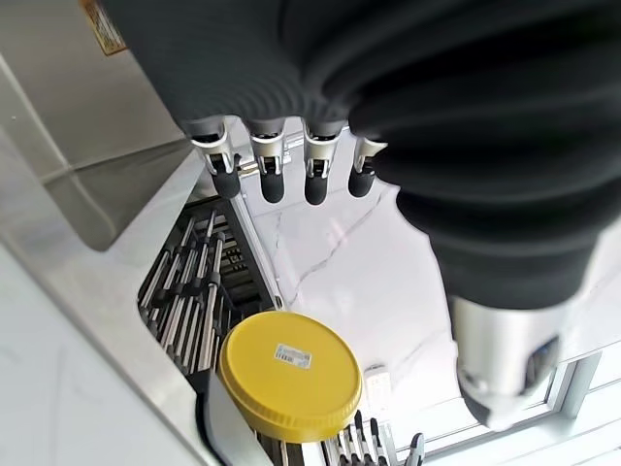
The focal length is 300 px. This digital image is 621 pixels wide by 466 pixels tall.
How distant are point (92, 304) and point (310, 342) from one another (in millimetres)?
358

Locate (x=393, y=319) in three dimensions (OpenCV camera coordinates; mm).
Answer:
(205, 190, 831)

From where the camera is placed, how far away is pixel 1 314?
0.185 ft

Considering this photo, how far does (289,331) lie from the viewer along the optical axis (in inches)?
16.73

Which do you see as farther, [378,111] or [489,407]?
[489,407]

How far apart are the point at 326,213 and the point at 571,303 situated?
1.947 ft

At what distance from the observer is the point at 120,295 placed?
0.309 ft

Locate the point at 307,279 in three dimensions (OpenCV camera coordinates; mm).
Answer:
(-26, 68, 719)

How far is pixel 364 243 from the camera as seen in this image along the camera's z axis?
702 mm

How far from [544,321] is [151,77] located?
0.103m

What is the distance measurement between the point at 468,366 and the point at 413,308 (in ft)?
2.544

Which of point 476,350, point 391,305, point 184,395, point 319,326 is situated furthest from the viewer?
point 391,305

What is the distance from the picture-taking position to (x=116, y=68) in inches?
14.67

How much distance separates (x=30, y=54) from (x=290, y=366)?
0.476 m

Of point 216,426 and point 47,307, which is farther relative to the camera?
point 216,426

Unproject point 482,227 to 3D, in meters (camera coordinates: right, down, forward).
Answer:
(0.032, -0.004, 0.060)

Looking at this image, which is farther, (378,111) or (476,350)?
(476,350)

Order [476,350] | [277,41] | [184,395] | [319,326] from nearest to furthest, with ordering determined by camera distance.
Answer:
[277,41], [476,350], [184,395], [319,326]

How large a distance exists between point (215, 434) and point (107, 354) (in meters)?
0.066

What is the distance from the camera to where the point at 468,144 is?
0.054 metres

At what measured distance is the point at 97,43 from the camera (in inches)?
14.07

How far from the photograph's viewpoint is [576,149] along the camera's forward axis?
46mm

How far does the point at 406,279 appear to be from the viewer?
77.4 centimetres
